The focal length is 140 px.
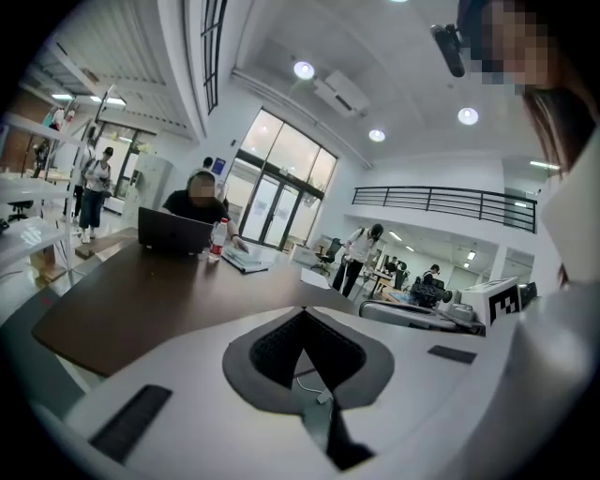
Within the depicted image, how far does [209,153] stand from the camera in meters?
3.11

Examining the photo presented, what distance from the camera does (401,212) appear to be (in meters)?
3.97

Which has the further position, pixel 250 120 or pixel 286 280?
pixel 250 120

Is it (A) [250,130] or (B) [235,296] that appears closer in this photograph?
(B) [235,296]

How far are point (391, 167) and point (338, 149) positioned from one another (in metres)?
2.13

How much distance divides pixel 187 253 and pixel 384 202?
17.753 ft

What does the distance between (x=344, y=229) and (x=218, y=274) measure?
224.08 inches

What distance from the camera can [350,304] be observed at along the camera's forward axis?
0.78 metres

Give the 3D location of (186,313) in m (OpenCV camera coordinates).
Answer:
(-0.313, 0.203, 0.294)

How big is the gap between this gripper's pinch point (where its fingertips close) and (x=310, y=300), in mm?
616

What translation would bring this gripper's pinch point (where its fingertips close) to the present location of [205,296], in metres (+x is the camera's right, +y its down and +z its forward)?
(-0.324, 0.138, 0.285)

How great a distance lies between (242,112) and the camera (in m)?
3.18

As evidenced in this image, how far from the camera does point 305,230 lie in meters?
5.29

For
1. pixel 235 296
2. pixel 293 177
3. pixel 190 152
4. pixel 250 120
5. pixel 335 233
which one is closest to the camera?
pixel 235 296

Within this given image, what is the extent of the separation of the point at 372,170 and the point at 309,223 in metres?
3.50

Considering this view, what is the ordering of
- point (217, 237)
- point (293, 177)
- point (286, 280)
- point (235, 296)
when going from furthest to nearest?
point (293, 177), point (286, 280), point (217, 237), point (235, 296)

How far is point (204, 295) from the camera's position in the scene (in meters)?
0.40

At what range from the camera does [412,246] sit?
4405 millimetres

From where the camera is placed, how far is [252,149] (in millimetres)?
3846

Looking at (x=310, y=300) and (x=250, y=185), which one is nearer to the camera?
(x=310, y=300)

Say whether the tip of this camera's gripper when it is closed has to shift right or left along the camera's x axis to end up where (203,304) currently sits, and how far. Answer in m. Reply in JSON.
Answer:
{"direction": "left", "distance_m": 0.307}

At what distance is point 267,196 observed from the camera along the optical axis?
446.4cm

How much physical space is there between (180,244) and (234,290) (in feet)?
1.08

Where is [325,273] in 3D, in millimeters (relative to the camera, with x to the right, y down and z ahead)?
(716, 1066, 4225)

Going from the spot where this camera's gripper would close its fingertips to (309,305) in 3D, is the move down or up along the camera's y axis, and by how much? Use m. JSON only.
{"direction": "down", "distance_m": 0.255}

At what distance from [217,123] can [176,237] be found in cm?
443.3

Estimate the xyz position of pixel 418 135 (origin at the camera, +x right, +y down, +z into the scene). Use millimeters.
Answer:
(3533, -3135, 3018)
